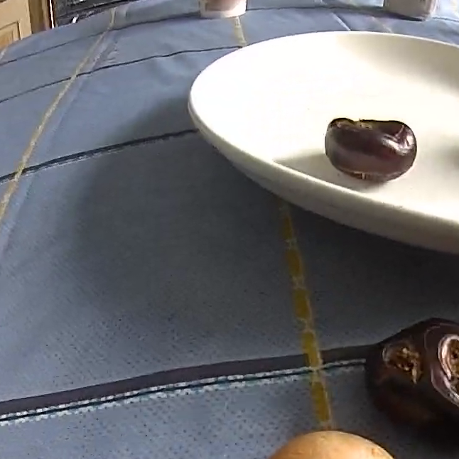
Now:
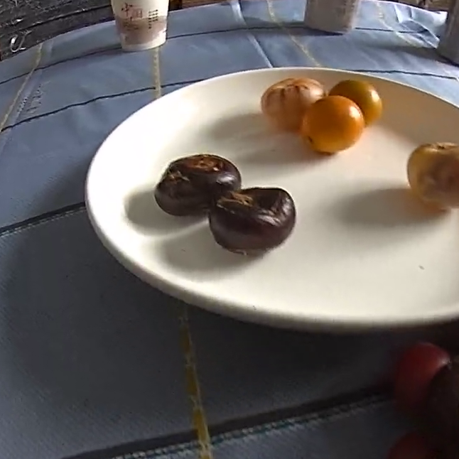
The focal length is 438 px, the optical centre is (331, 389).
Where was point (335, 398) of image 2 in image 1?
out of view
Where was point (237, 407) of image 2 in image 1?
[355, 334]
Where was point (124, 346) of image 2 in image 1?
[222, 263]
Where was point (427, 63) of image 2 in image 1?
out of view
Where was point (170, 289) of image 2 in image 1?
[300, 184]
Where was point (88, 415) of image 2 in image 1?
[174, 331]
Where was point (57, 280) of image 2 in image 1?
[142, 198]
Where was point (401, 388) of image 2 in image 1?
out of view
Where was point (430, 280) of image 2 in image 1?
out of view
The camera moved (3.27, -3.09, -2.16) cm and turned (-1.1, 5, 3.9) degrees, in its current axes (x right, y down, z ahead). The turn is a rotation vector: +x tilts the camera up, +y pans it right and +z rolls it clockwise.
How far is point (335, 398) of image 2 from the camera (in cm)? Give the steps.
Match in image 1: out of view, so can't triangulate
Estimated depth: about 18.8 cm
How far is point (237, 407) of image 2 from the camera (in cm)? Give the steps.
Match in image 1: (355, 334)
Lens distortion: small
With the camera's turn undone = (355, 334) rotated by (1.1, -5, -3.9) degrees = (313, 325)
Parallax in y = 325 - 407 = -82 px
Pixels from centre = 325 - 389 = -64 px
Depth = (focal length * move down - pixels from centre * move ahead) / parallax = (438 * (-3.09) - (-64) * (-2.16)) / (-82) = (-1353.42 - 138.24) / (-82) = -1491.66 / (-82) = 18.2 cm
